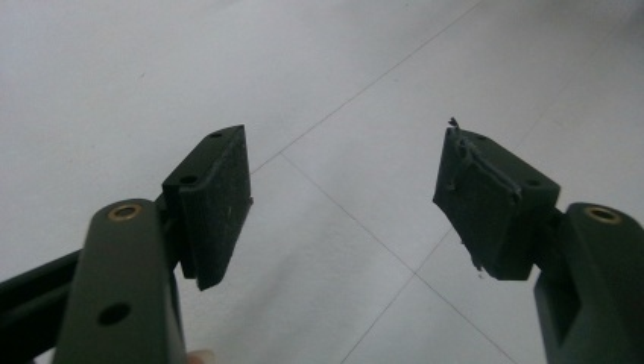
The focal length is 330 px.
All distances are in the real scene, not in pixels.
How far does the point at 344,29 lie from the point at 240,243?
170 millimetres

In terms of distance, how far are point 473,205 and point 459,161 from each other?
0.013 meters

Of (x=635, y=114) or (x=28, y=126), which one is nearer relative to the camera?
(x=28, y=126)

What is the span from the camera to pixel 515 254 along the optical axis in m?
0.078

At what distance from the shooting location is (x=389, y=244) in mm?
157

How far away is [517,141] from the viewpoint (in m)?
0.195

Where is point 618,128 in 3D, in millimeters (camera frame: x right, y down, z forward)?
(190, -34, 207)

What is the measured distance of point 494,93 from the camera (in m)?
0.215

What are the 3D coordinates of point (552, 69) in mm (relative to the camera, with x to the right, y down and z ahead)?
(164, -80, 231)

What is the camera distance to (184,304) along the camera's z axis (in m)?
0.136

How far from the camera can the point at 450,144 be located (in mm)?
99

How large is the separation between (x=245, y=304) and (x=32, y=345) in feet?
0.273

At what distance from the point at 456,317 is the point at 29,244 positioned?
190 mm

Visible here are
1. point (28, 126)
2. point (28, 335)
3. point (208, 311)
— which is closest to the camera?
point (28, 335)

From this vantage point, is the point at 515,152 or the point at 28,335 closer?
the point at 28,335

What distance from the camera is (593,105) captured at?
0.709ft

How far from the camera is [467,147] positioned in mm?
91

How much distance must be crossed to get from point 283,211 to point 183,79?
0.109 metres

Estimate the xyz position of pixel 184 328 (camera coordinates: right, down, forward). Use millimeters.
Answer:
(-55, 59, 132)

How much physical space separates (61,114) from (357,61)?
0.585 feet

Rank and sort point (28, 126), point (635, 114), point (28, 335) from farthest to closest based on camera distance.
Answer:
point (635, 114), point (28, 126), point (28, 335)

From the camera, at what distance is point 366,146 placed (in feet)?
0.608

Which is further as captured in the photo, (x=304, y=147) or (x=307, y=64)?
(x=307, y=64)
